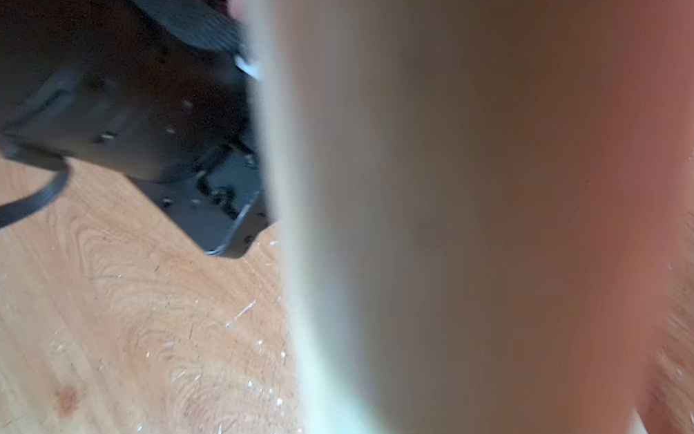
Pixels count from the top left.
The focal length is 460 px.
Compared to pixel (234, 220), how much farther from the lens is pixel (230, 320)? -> Approximately 132 millimetres.
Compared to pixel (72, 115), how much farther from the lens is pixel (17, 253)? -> Approximately 222 millimetres.
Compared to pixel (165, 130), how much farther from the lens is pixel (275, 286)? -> Approximately 142 millimetres.
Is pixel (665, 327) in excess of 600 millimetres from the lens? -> No.
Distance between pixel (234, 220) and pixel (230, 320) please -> Roughly 146 millimetres.
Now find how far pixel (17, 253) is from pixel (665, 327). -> ~418 millimetres
